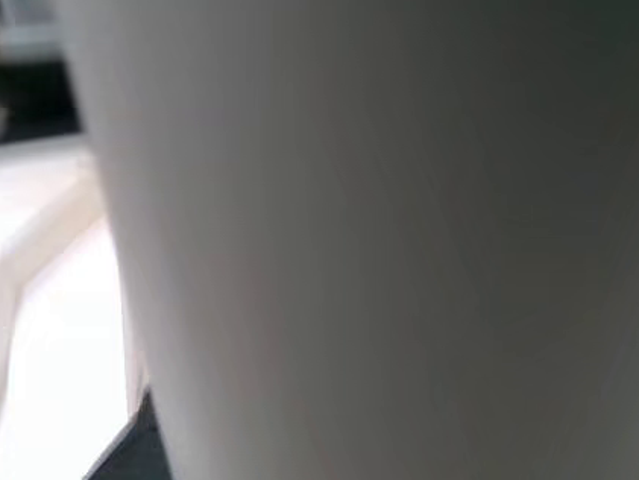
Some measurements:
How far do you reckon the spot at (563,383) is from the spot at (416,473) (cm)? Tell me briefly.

Around 1.5 cm, point to point.

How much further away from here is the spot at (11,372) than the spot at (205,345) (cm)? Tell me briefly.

About 20.9 cm further away.

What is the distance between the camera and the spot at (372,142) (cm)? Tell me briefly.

It's 4.4 cm away.

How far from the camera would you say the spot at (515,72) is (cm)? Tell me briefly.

Estimated at 4.2 cm.

